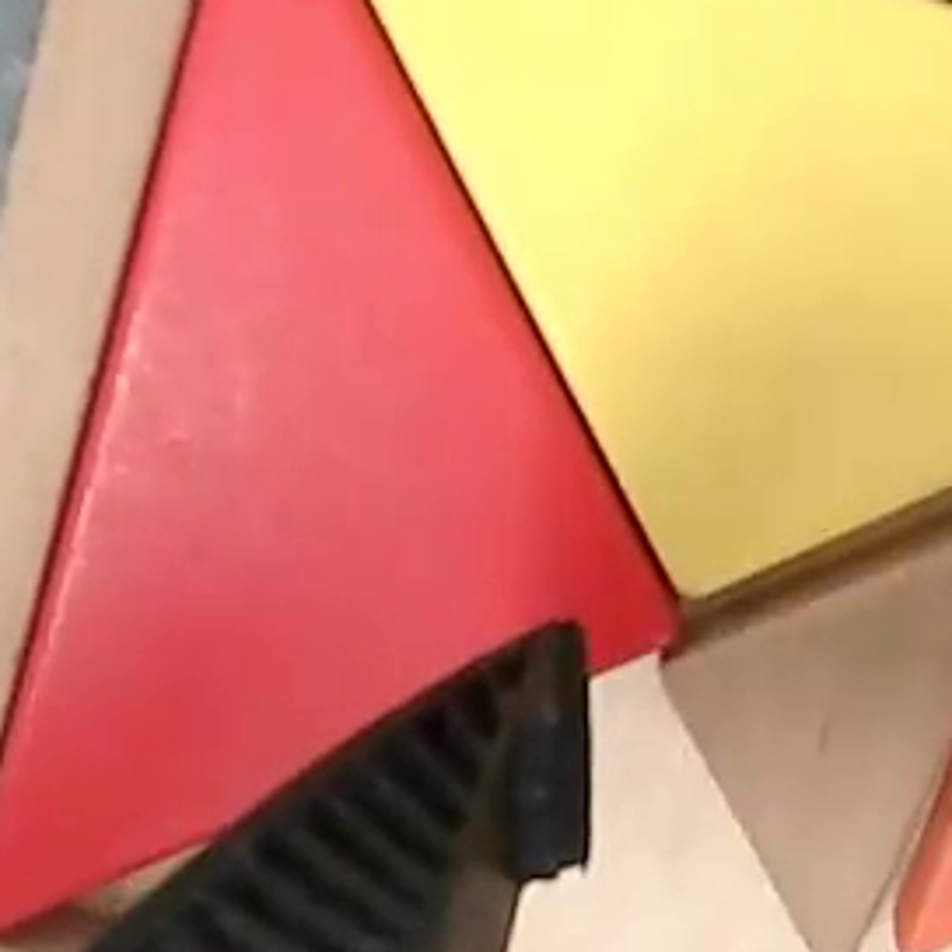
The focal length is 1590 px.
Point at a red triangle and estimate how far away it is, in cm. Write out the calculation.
Pixel: (337, 484)
Edge pixels: (103, 372), (625, 509)
Span in the image = √((625 - 103)² + (509 - 372)²) = 540 px
Physical span ≈ 4.4 cm
Distance from the camera = focal length × physical span / span in the image = 1590 × 4.4 / 540 = 13.0 cm
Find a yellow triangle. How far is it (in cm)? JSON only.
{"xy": [852, 239], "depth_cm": 12.1}
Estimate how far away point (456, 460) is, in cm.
12.9
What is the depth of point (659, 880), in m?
0.146
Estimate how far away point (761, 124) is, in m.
0.119
